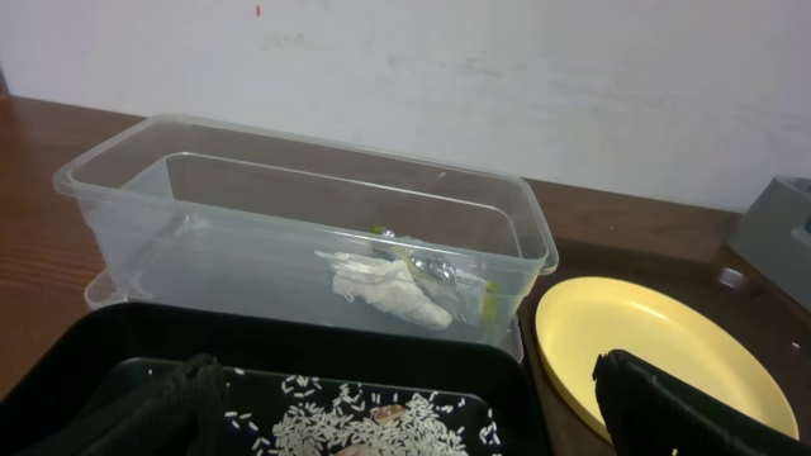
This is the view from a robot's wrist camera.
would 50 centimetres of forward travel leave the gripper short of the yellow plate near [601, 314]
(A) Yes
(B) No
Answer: (B) No
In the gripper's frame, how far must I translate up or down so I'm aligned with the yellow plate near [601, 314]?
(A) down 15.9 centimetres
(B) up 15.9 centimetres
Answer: (A) down 15.9 centimetres
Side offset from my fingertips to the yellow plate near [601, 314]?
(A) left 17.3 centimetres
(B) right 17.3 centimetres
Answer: (B) right 17.3 centimetres
